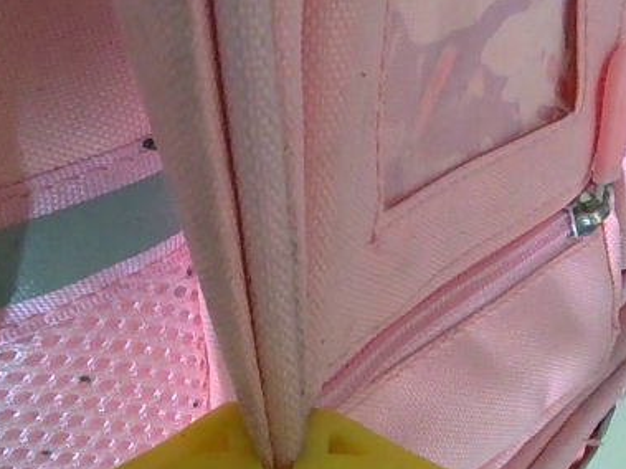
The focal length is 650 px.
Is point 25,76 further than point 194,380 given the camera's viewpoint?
No

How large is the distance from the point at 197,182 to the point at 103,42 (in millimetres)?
36

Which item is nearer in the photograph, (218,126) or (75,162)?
(218,126)

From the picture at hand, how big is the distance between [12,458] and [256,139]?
0.07 m

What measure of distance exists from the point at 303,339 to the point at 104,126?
0.05 meters

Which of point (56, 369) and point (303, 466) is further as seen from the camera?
point (56, 369)

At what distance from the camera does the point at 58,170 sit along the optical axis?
95 millimetres

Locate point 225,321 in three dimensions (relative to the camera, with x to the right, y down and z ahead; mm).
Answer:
(-10, 10, 76)

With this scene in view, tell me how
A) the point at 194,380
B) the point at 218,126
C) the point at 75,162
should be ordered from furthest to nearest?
1. the point at 194,380
2. the point at 75,162
3. the point at 218,126

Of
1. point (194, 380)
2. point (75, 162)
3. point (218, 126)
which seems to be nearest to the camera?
point (218, 126)

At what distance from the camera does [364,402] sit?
6.26 inches

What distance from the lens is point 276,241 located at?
0.07m

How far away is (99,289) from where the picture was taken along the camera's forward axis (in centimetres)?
10.4

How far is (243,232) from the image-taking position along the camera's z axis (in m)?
0.07

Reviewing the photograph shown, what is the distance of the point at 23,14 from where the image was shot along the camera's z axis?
85 mm

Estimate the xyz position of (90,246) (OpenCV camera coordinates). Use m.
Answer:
(-0.035, 0.002, 0.101)

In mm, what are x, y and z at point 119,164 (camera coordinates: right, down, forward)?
(-31, -11, 100)

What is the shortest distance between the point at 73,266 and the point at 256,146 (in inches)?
1.82

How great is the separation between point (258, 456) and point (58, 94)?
5.7 cm

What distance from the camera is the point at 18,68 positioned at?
0.09 meters

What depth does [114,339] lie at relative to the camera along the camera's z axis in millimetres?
107

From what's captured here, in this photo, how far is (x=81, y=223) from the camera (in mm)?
99
